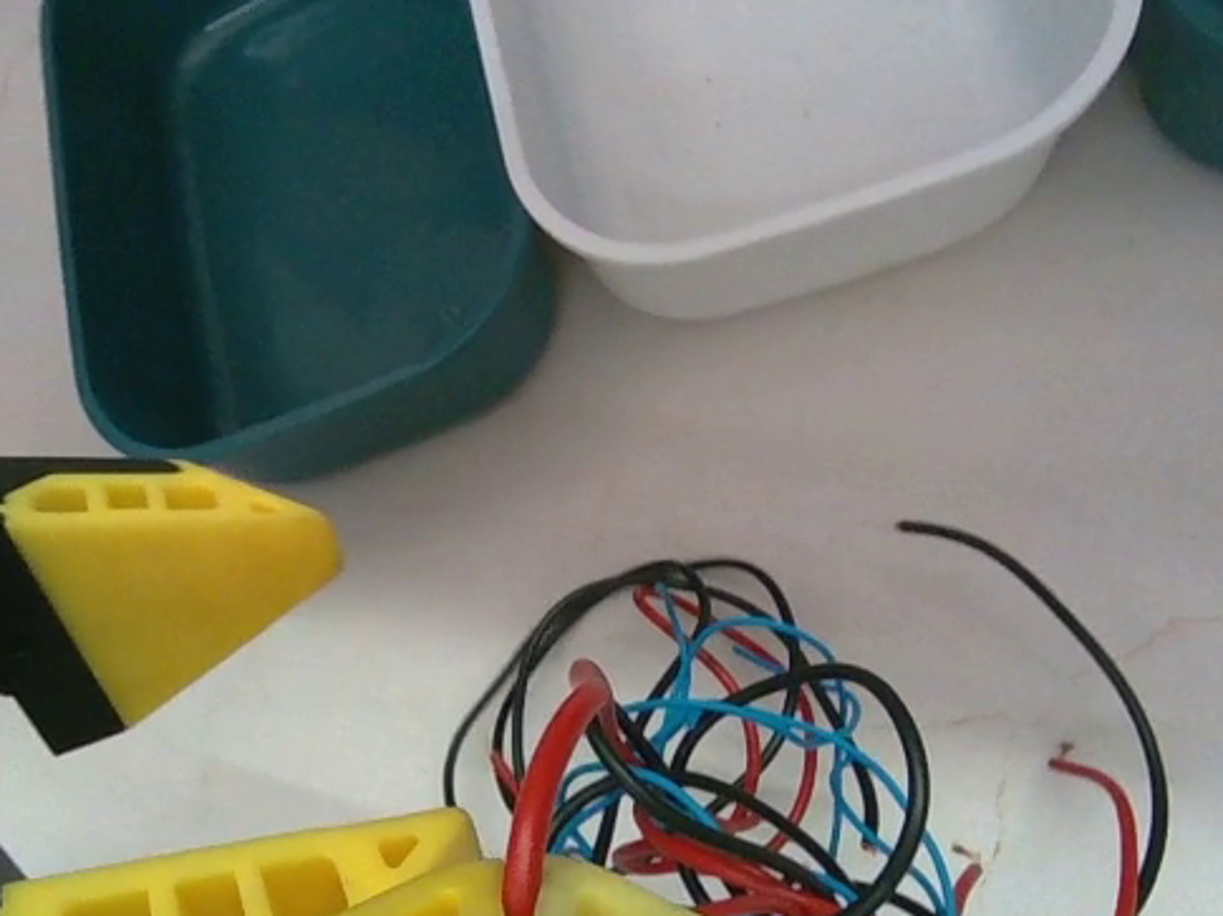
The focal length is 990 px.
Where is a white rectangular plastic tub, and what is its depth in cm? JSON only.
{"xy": [745, 132], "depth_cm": 32.8}
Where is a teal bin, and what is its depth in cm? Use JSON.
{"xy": [306, 276], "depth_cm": 38.1}
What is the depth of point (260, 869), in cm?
12.4
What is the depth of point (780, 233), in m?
0.251
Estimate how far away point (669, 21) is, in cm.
34.7
